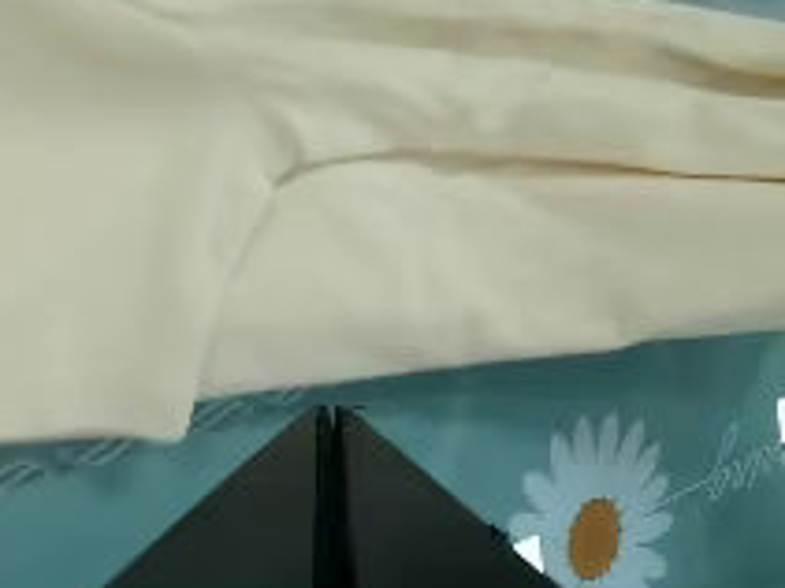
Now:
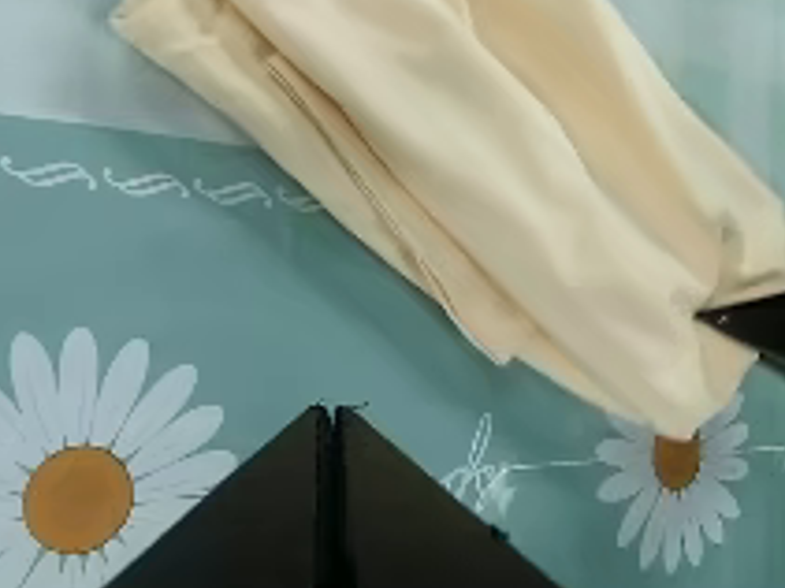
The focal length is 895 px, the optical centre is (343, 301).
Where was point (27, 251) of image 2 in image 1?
out of view
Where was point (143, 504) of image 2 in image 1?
out of view
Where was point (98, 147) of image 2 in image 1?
out of view
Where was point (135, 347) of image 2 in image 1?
out of view
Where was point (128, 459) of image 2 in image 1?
out of view
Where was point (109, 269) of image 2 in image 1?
out of view
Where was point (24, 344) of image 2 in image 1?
out of view
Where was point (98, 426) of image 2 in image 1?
out of view
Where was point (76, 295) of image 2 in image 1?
out of view
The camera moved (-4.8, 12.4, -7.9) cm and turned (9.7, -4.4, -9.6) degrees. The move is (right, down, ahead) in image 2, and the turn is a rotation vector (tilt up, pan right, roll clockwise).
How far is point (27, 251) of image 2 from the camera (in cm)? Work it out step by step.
In image 1: out of view, so can't triangulate
Depth by eye ≈ 30.7 cm
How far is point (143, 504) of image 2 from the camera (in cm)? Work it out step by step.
In image 1: out of view, so can't triangulate
Depth by eye ≈ 32.5 cm
